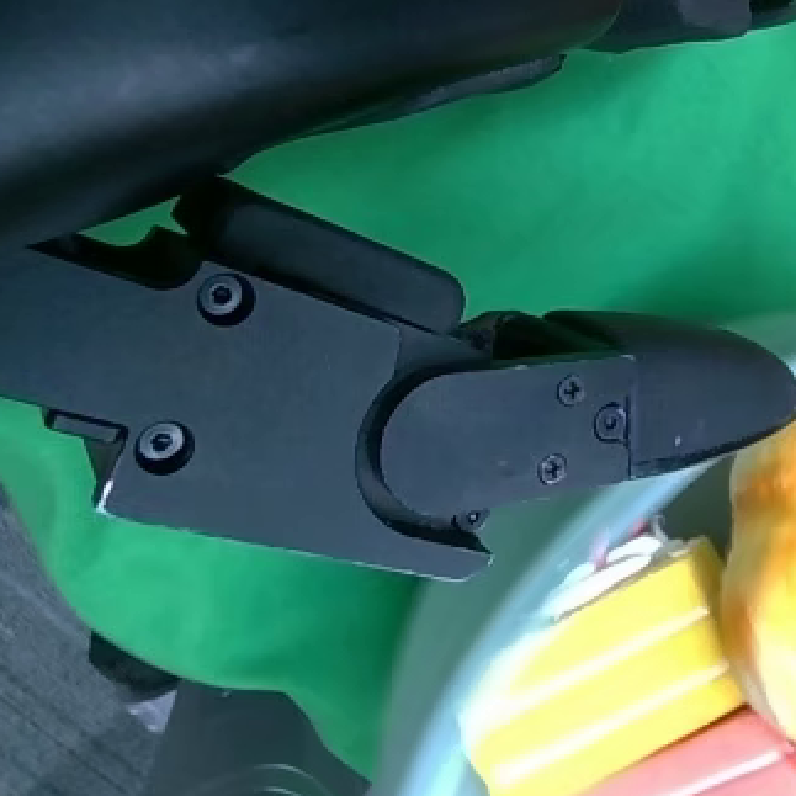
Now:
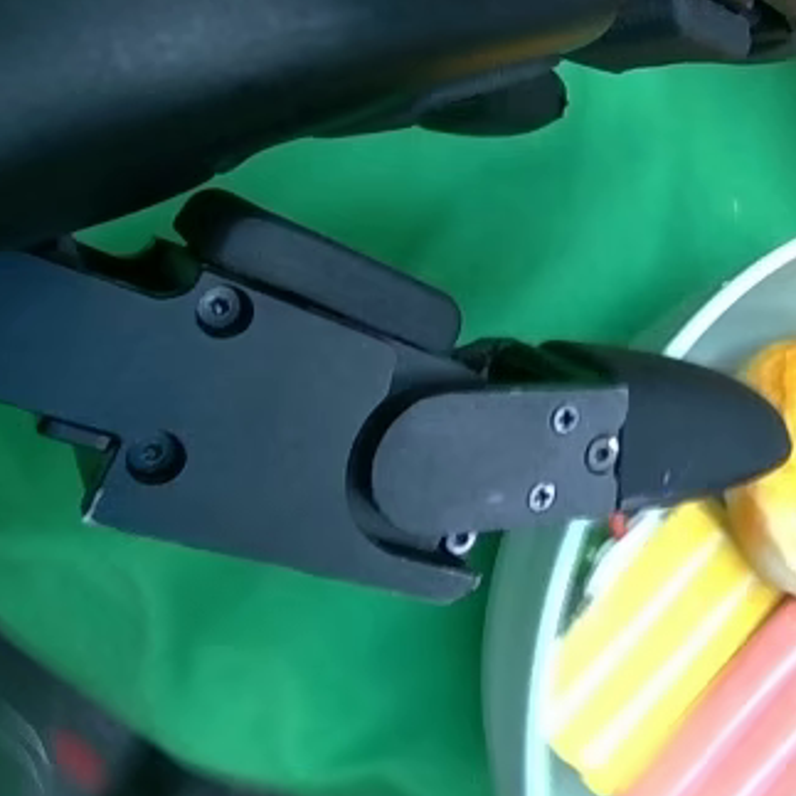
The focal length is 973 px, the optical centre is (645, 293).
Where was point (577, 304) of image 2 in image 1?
[606, 252]
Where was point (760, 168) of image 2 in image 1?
out of view
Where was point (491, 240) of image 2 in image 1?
[525, 162]
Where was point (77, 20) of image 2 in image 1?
on the gripper
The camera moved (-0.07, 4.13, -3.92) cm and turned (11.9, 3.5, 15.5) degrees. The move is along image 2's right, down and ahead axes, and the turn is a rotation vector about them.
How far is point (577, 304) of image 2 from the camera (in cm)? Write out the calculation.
Match in image 1: (606, 252)
Lens distortion: small
Without the rotation = (606, 252) rotated by (-11.9, -3.5, -15.5) degrees = (564, 474)
Parallax in y = 474 − 304 = 170 px
Pixels from centre = 474 − 293 = 181 px
Depth = (focal length × move down − pixels from centre × move ahead) / parallax = (973 × 4.13 − 181 × (-3.92)) / 170 = (4018.49 − (-709.52)) / 170 = 4728.01 / 170 = 27.8 cm
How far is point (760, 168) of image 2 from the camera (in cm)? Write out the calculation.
Match in image 1: out of view, so can't triangulate
Depth by eye ≈ 31.5 cm
